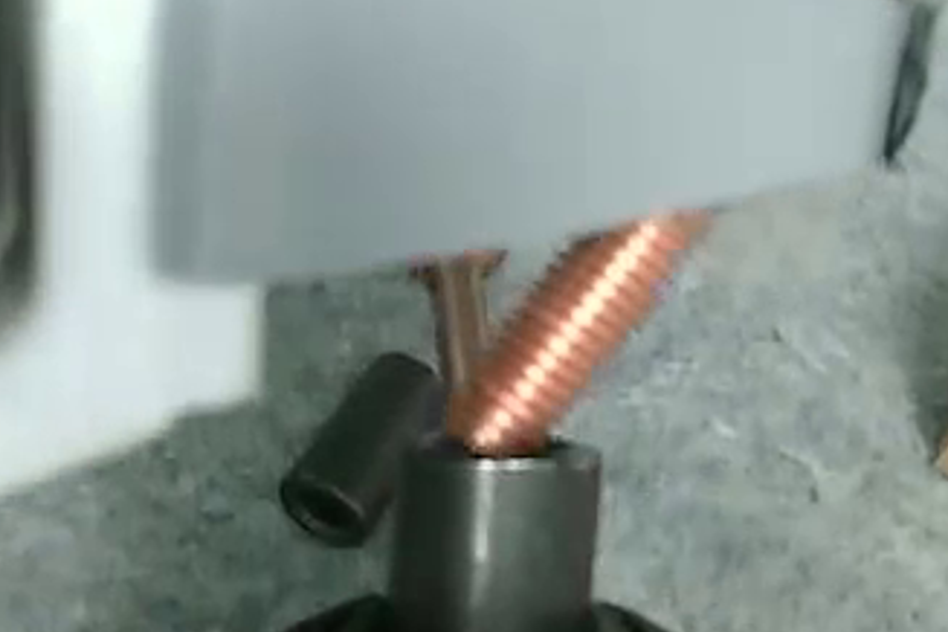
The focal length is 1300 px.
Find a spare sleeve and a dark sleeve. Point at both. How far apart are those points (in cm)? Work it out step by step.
Spare sleeve: pixel (352, 471), depth: about 22.9 cm
Dark sleeve: pixel (497, 540), depth: about 11.6 cm
Offset in the image plane: about 2.9 cm
Depth offset = 22.9 - 11.6 = 11.3 cm
Total distance = sqrt(offset in the image plane^2 + depth offset^2) = sqrt(2.9^2 + 11.3^2) = 11.7 cm
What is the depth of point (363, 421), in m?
0.235
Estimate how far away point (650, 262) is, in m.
0.120
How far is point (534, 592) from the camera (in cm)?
11.7
